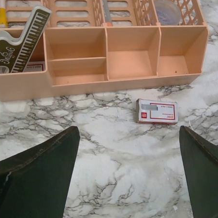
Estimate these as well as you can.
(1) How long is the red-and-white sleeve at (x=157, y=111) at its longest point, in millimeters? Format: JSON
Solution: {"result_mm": 70}
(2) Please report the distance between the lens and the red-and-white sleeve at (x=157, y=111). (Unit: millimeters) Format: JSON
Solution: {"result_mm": 346}
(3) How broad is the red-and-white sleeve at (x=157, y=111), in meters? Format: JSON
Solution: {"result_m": 0.036}
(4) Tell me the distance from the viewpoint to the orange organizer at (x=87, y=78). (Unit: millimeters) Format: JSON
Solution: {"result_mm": 340}
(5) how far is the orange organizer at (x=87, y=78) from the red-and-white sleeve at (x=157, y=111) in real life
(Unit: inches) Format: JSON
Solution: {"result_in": 5.0}
